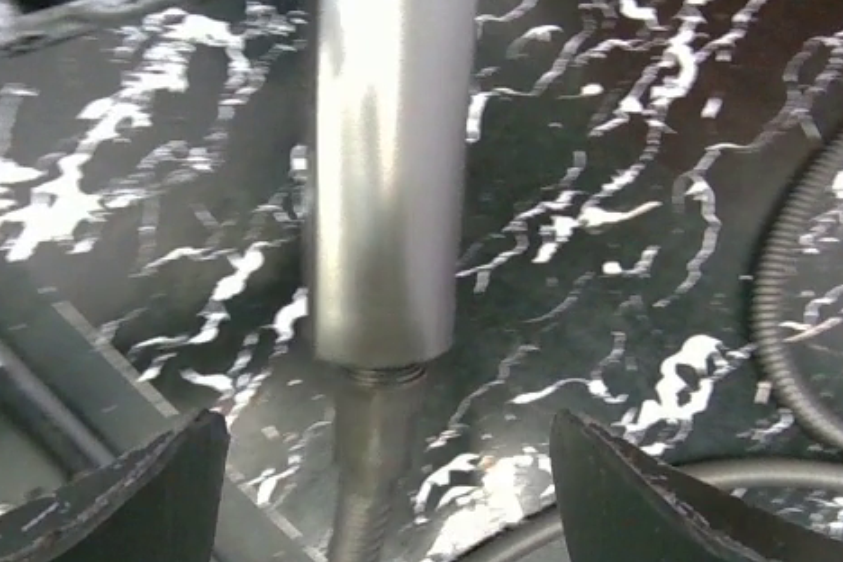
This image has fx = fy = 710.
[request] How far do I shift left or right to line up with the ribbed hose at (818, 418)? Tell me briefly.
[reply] For the ribbed hose at (818, 418): 197 millimetres to the right.
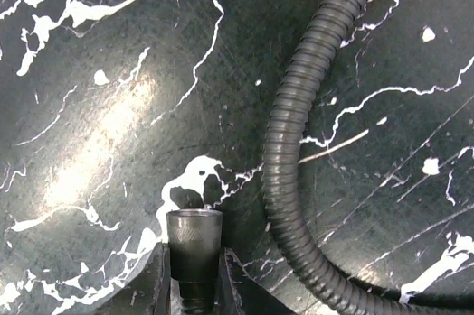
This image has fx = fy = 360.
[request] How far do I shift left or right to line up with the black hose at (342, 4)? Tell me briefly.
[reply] For the black hose at (342, 4): 50 millimetres to the right.
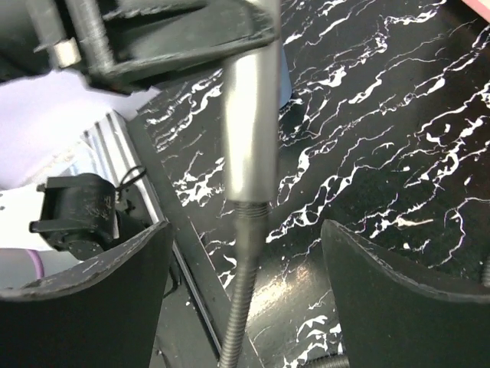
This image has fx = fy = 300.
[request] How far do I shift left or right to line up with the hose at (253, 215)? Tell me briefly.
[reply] For the hose at (253, 215): 5 millimetres to the right.
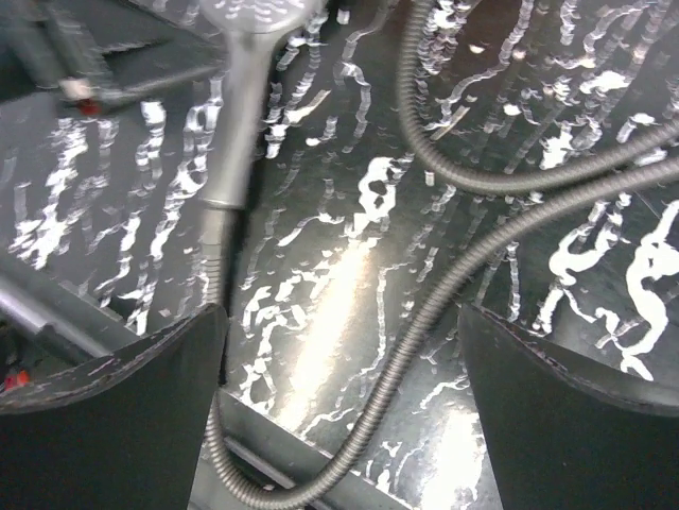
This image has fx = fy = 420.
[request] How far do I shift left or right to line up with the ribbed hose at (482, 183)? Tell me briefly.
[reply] For the ribbed hose at (482, 183): 87 millimetres to the right.
